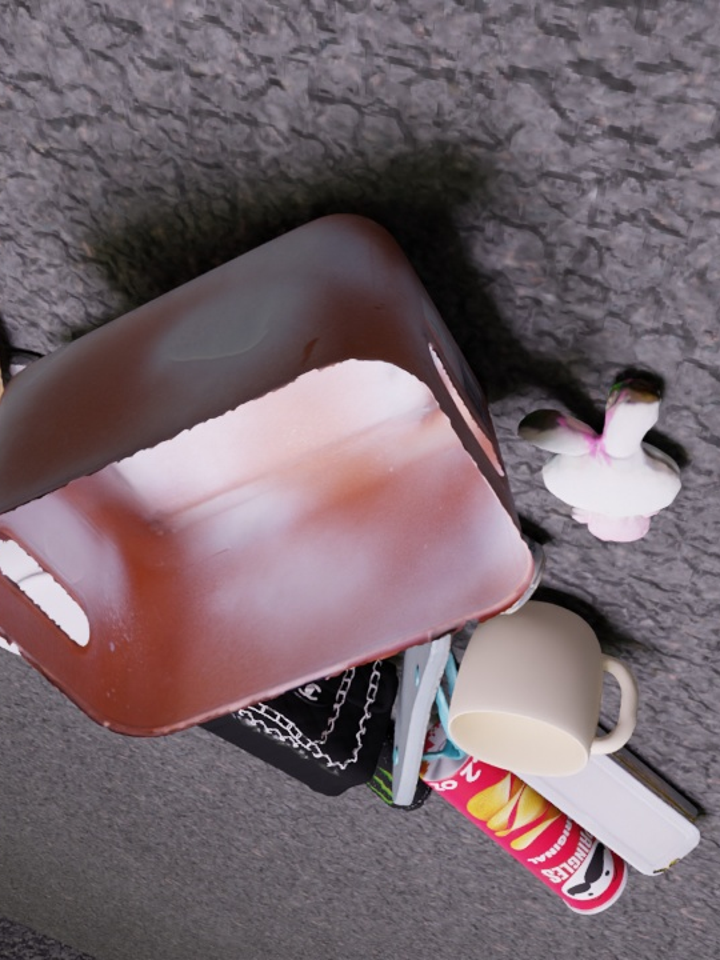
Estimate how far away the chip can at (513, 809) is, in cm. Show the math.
Opposite edges: (425, 747), (618, 900)
Real size parallel to the image plane ≈ 21.3 cm
Apparent size = √((618 - 425)² + (900 - 747)²) = 246 px
Focal length ≈ 1220 px
Depth = focal length × real size / apparent size = 1220 × 21.3 / 246 = 105.6 cm
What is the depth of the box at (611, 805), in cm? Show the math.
Opposite edges: (526, 775), (652, 875)
Real size parallel to the image plane ≈ 12.8 cm
Apparent size = √((652 - 526)² + (875 - 775)²) = 161 px
Depth = focal length × real size / apparent size = 1220 × 12.8 / 161 = 97.0 cm
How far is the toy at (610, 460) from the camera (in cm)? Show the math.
Opposite edges: (555, 409), (613, 542)
Real size parallel to the image plane ≈ 8.1 cm
Apparent size = √((613 - 555)² + (542 - 409)²) = 145 px
Depth = focal length × real size / apparent size = 1220 × 8.1 / 145 = 68.2 cm
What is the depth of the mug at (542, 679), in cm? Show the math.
Opposite edges: (451, 695), (637, 695)
Real size parallel to the image plane ≈ 12.6 cm
Apparent size = 637 - 451 = 186 px
Depth = focal length × real size / apparent size = 1220 × 12.6 / 186 = 82.6 cm
